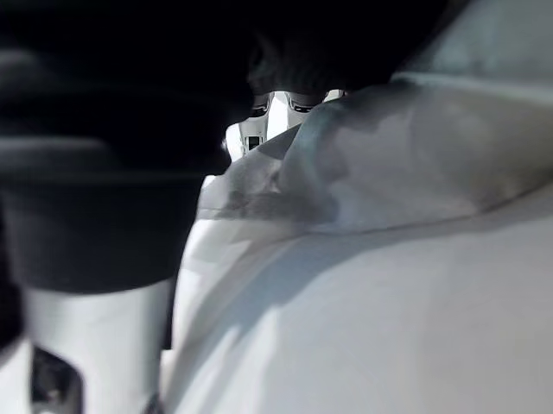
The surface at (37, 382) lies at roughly 0.066 m from the camera.
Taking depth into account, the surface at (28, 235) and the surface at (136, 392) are 0.042 m apart.
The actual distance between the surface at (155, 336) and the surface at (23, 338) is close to 0.055 m.
